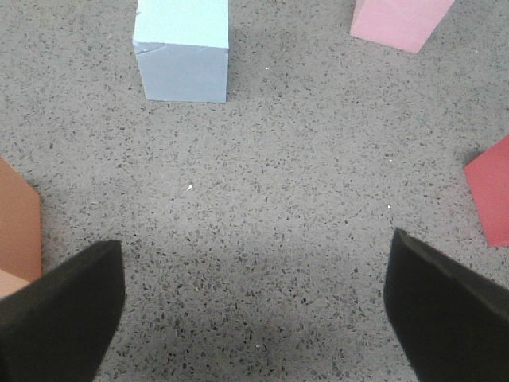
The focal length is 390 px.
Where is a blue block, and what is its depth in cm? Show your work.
Position in the image: (180, 35)
Edges: (134, 50), (227, 50)
Apparent span = 227 − 134 = 93 px
Actual span ≈ 5.9 cm
Depth = focal length × actual span ÷ apparent span = 390 × 5.9 ÷ 93 = 24.7 cm
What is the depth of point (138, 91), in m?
0.296
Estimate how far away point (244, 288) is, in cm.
24.3
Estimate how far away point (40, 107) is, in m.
0.281
